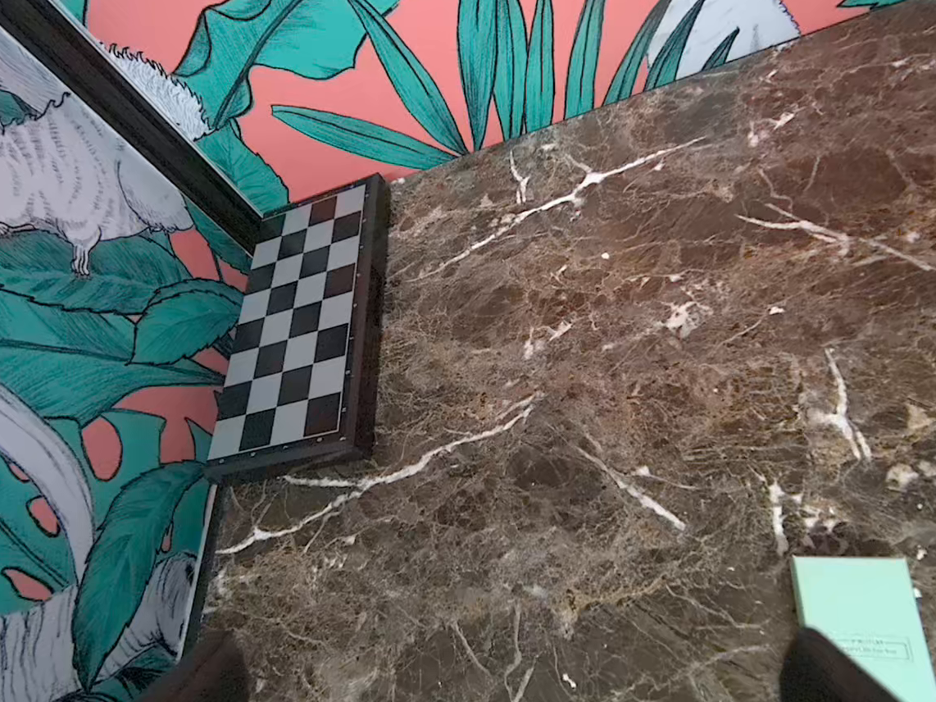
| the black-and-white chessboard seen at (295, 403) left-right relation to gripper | Left |
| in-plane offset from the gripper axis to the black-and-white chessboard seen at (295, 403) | Left: 17.7 cm and down: 16.1 cm |
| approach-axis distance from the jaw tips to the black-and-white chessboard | 33.0 cm |
